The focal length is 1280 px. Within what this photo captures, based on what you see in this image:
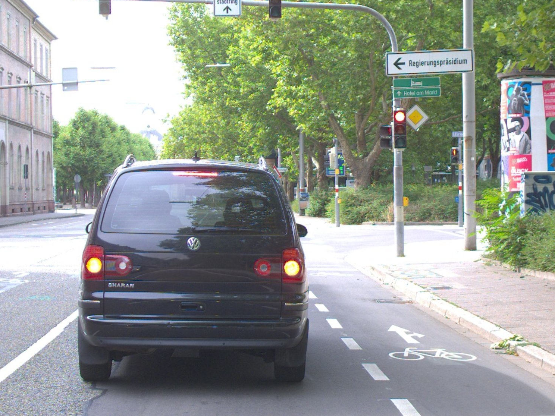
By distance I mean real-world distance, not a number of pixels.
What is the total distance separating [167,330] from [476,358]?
3.82 metres

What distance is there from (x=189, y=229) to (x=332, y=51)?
140ft

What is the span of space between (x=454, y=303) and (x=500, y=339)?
131 inches

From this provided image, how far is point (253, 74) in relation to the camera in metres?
69.3

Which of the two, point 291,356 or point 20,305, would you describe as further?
point 20,305

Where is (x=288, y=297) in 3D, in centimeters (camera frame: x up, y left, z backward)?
(-63, -8, -906)

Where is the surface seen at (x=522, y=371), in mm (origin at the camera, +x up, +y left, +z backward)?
(-1390, -2099, -10997)

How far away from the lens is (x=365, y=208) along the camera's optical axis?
51.9 m

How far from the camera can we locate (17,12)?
76.7 metres

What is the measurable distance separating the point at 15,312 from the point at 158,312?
683 cm

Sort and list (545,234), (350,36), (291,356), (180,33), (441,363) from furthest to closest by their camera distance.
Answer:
(180,33)
(350,36)
(545,234)
(441,363)
(291,356)

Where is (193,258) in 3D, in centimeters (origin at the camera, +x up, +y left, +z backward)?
(-36, 60, -907)

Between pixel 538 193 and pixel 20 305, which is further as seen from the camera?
pixel 538 193

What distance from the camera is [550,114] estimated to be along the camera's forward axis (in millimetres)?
28718

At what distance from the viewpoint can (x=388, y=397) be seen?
946cm

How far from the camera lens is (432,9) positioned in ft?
152

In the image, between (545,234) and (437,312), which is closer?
(437,312)

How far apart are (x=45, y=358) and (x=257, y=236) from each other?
3080 millimetres

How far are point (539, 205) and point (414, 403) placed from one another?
49.8ft

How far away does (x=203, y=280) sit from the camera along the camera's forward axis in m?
9.02

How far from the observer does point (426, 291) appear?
1835 centimetres

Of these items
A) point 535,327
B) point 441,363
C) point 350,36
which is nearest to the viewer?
point 441,363

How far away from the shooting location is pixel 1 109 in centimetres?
6997
